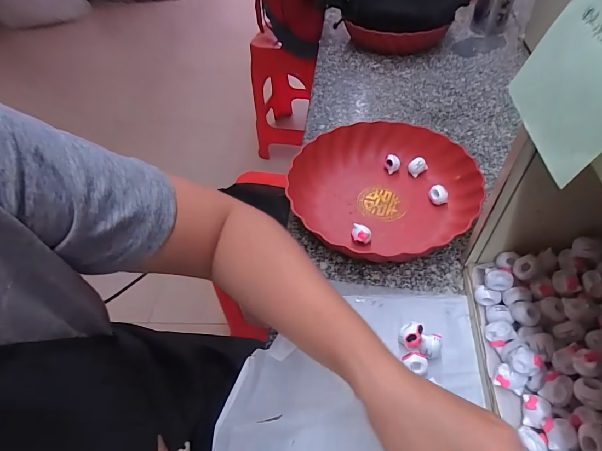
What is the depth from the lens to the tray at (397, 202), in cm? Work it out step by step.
Opposite edges: (285, 189), (485, 188)
Actual size parallel to the image plane ≈ 26.4 cm
Size in the image = √((485 − 285)² + (189 − 188)²) = 200 px
Focal length ≈ 330 px
Distance from the camera = focal length × actual size / size in the image = 330 × 26.4 / 200 = 43.6 cm
